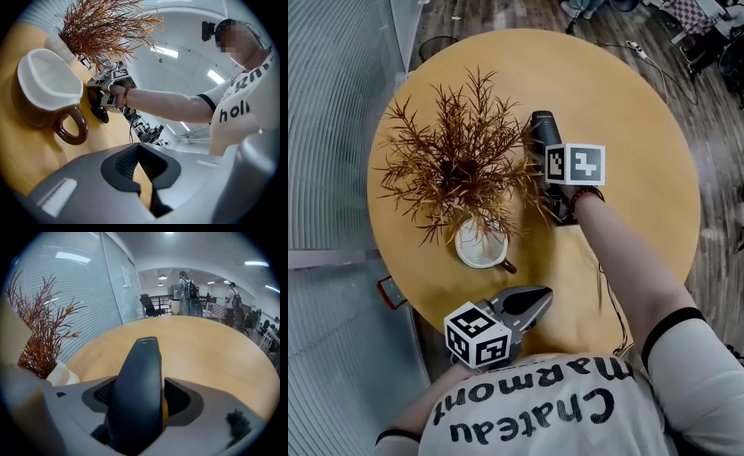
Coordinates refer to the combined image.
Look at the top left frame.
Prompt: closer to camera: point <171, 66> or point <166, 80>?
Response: point <171, 66>

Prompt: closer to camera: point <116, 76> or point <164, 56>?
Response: point <116, 76>

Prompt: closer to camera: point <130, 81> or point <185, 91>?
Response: point <130, 81>

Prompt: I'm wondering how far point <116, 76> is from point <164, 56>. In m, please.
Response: 3.91

